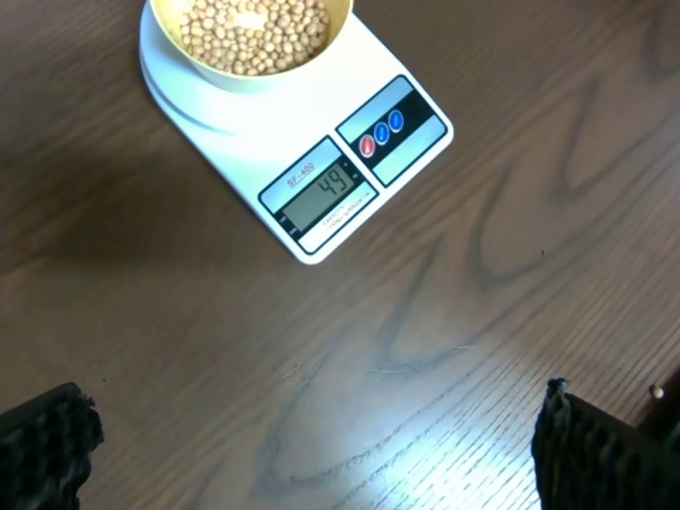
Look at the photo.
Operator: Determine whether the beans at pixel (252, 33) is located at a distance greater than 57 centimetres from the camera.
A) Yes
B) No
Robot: B
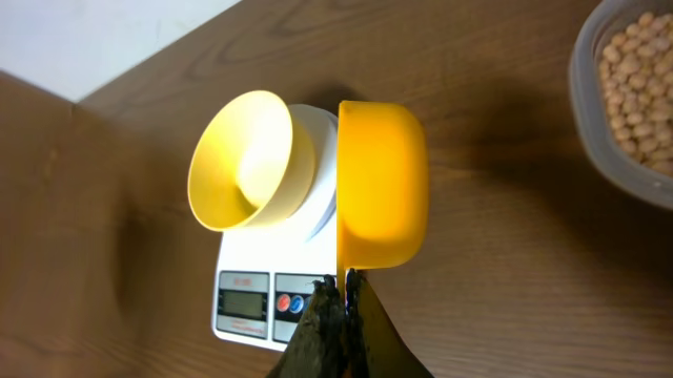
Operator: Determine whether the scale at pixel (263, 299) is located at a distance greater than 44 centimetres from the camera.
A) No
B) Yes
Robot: A
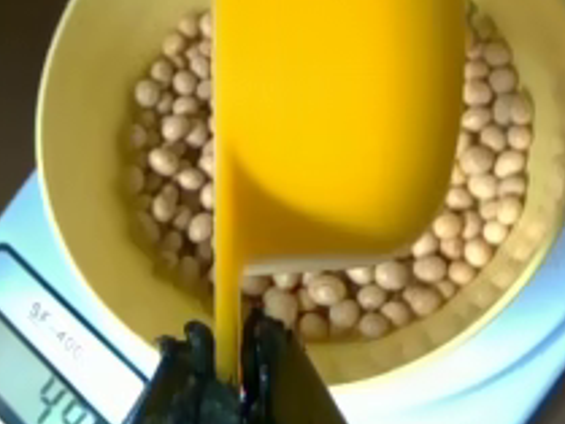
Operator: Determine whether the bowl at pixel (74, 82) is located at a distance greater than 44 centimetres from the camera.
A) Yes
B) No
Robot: B
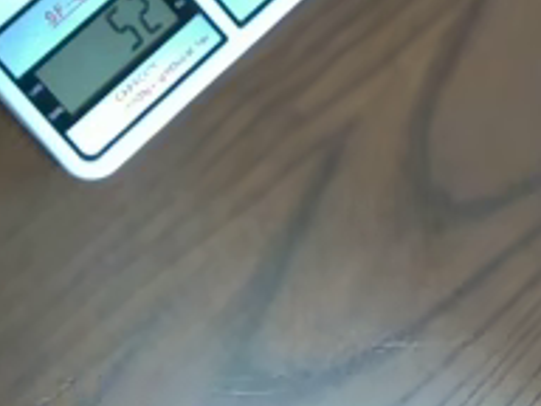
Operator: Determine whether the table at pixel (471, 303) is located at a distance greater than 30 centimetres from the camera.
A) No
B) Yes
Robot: B
